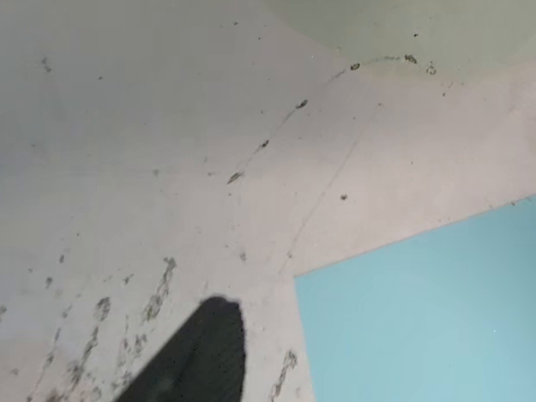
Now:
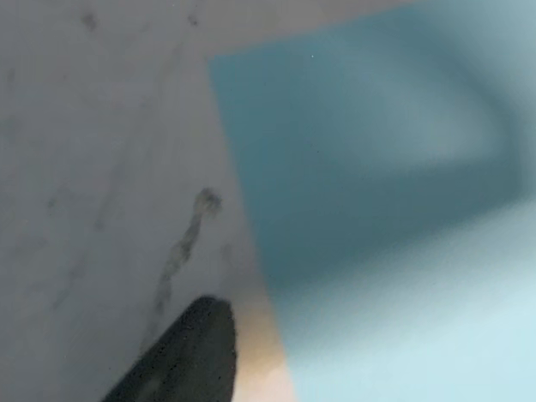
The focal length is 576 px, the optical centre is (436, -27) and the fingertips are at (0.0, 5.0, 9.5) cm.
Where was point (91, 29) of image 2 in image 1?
[243, 261]
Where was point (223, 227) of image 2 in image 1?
[297, 375]
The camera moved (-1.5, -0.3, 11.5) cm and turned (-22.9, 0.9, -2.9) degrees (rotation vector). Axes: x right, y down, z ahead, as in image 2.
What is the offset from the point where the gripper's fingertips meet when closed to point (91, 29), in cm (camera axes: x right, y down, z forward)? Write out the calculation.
In image 1: (243, 261)
Lens distortion: small
Corrected for the turn = (243, 261) rotated by (22.9, -0.9, 2.9) degrees = (245, 2)
Disparity in x = 245 - 91 = 154 px
Pixels from centre = 245 - 436 = -191 px
Depth = (focal length * move right - pixels from centre * move ahead) / disparity = (576 * (-1.5) - (-191) * 11.5) / 154 = (-864 - (-2196.5)) / 154 = 1332.5 / 154 = 8.7 cm
Right of the camera = (x - centre x) * depth / focal length = (91 - 436) * 8.7 / 576 = -5.2 cm
Down from the camera = (y - centre y) * depth / focal length = (29 - (-27)) * 8.7 / 576 = 0.8 cm
Offset = (right, down, depth) - fingertips = (-5.2, 0.8, 8.7) - (0.0, 5.0, 9.5) = (-5.2, -4.2, -0.8) cm
Between the fingers? no
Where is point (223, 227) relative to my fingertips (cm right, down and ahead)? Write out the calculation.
In image 1: (297, 375)
Lens distortion: small, but non-square pixels can throw off triangulation
Depth ~ 9.6 cm
Right of the camera ~ -3.5 cm
Down from the camera ~ 3.9 cm
Offset = (right, down, depth) - fingertips = (-3.5, 3.9, 9.6) - (0.0, 5.0, 9.5) = (-3.5, -1.1, 0.1) cm
Between the fingers? maybe
